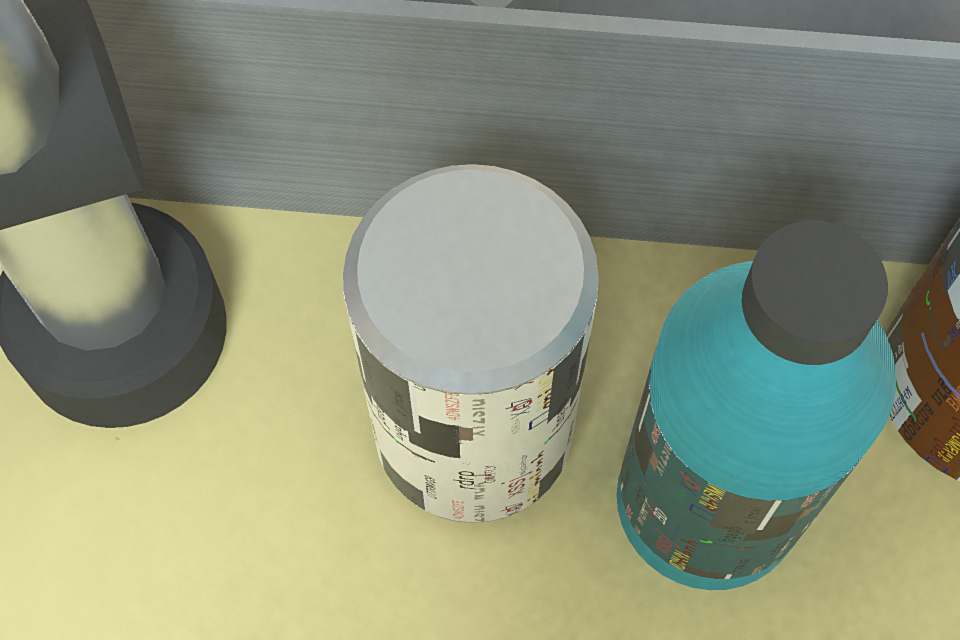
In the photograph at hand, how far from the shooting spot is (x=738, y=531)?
1.229 ft

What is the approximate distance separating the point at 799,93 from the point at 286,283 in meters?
0.190

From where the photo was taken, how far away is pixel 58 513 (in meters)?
0.447

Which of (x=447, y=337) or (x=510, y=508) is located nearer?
(x=447, y=337)

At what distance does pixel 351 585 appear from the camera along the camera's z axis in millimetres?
437

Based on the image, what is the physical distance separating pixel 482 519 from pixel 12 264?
164 mm

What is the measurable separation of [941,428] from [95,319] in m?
0.264

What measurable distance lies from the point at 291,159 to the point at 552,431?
0.140 meters

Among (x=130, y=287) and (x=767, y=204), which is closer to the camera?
(x=130, y=287)

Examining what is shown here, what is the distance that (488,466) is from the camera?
390 mm

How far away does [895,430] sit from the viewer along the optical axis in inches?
18.04

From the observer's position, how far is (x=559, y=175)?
1.486ft

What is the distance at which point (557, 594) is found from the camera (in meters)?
0.435

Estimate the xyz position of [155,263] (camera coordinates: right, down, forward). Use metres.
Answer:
(-0.103, -0.018, 0.430)

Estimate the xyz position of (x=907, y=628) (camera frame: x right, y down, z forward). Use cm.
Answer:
(13.5, 9.8, 43.0)

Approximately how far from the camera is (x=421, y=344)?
0.339 meters

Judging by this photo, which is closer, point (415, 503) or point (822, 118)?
point (822, 118)
